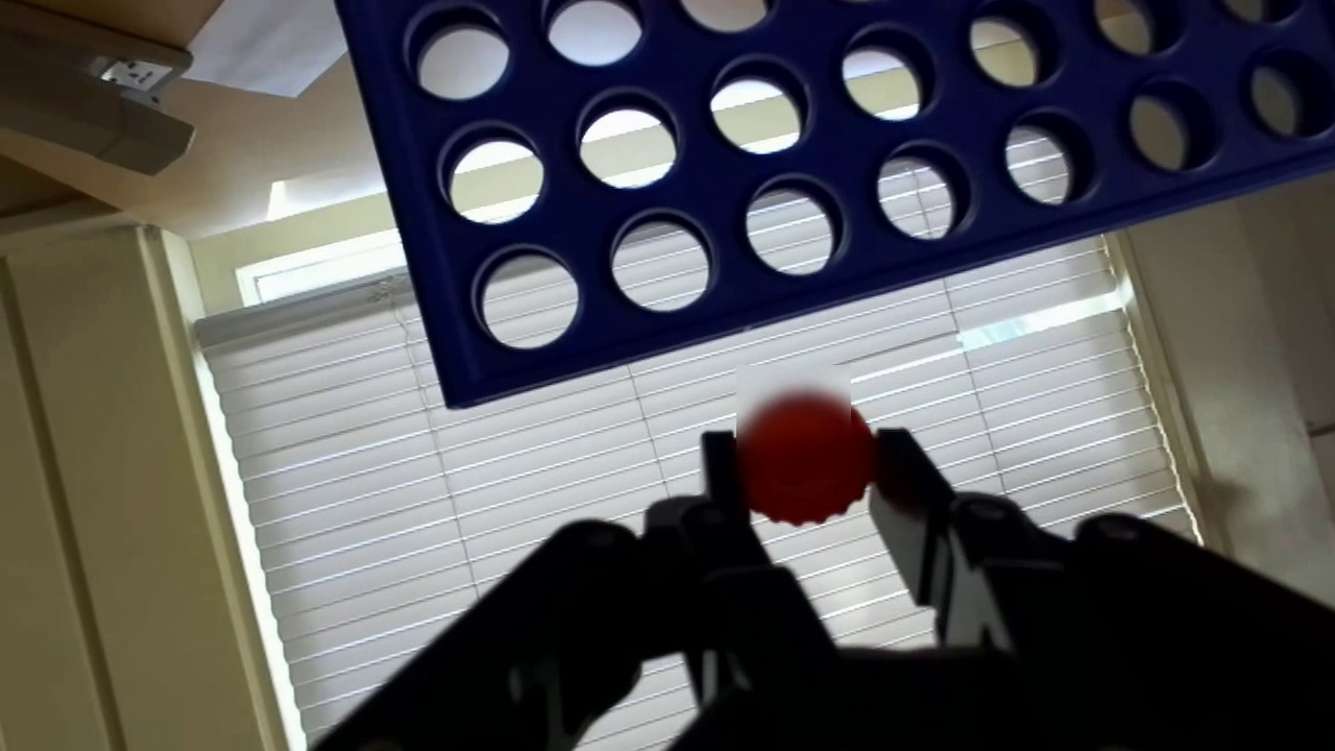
distance between the orange disc at x=805, y=458 and the blue board at x=707, y=188 (cm) = 7.5
grip width for the orange disc (cm) = 2.9
lens-to-orange disc distance (cm) = 15.3
